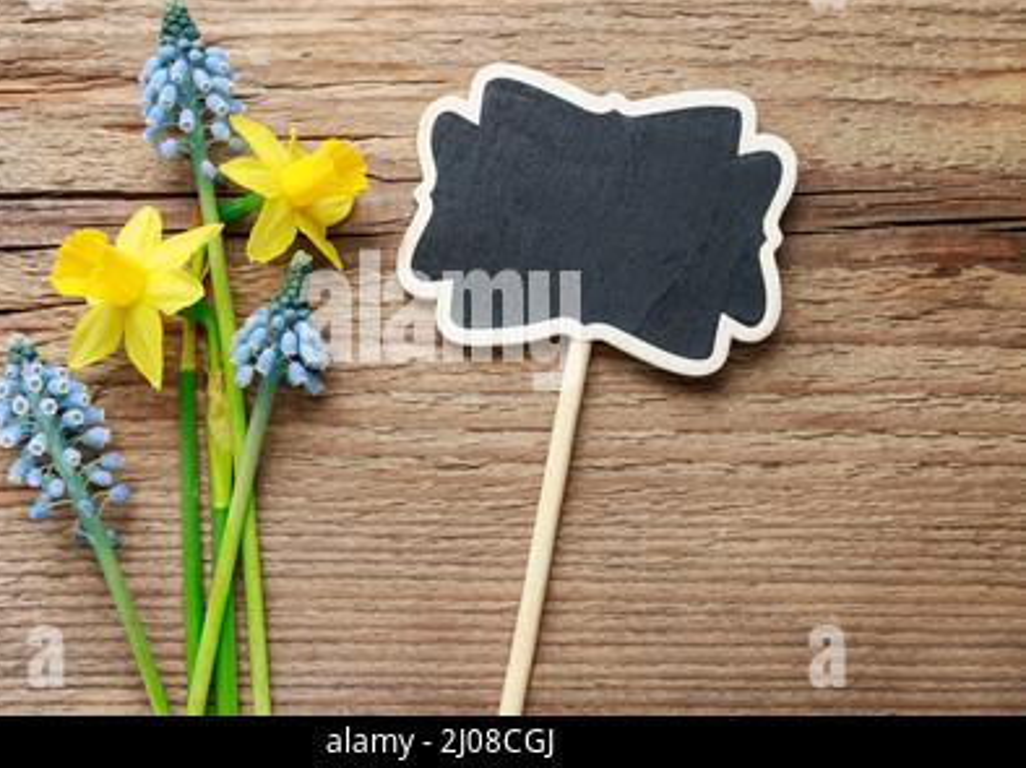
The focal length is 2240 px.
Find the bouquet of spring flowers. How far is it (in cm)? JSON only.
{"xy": [204, 334], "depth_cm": 57.2}
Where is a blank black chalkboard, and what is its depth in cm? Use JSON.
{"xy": [597, 217], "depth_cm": 56.7}
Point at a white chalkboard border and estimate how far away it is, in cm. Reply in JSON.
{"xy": [568, 324], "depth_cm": 56.6}
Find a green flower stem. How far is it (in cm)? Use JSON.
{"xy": [235, 433], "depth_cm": 56.2}
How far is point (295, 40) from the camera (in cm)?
58.3
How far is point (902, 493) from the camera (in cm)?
56.9
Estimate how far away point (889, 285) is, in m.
0.58
